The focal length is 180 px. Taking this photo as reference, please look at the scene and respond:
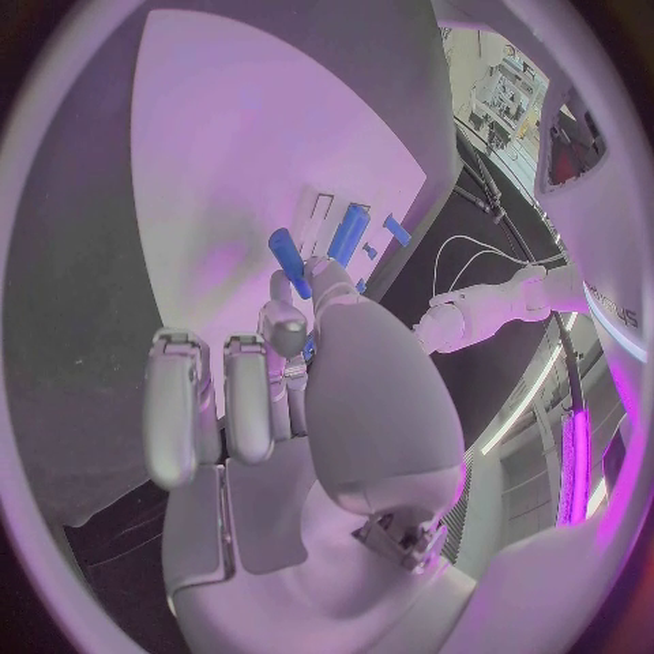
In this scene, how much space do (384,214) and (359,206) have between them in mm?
112

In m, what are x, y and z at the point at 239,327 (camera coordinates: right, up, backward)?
(-0.081, -0.001, -0.173)

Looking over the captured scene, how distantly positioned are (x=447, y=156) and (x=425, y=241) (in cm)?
37.6

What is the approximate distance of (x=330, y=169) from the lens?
0.124m

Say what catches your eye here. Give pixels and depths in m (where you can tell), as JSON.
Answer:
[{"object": "blue cylinder", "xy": [349, 232], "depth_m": 0.157}, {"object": "small blue clip", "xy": [398, 229], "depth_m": 0.233}, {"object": "small blue peg", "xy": [288, 254]}]

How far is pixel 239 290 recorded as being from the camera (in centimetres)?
14.1

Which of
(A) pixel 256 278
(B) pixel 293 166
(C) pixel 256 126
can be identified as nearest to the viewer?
(C) pixel 256 126

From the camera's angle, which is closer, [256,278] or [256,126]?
[256,126]

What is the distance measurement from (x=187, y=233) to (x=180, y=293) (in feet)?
0.116

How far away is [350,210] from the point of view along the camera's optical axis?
0.481 ft

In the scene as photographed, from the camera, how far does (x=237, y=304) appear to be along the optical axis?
15.1 centimetres

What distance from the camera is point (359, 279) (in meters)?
0.336

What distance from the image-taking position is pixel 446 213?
548mm

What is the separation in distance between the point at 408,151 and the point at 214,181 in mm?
222

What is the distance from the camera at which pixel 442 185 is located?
364 mm

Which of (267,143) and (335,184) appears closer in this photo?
(267,143)

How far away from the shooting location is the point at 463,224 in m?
0.520

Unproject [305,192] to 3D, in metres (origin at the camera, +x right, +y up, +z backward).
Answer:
(-0.011, 0.080, -0.124)
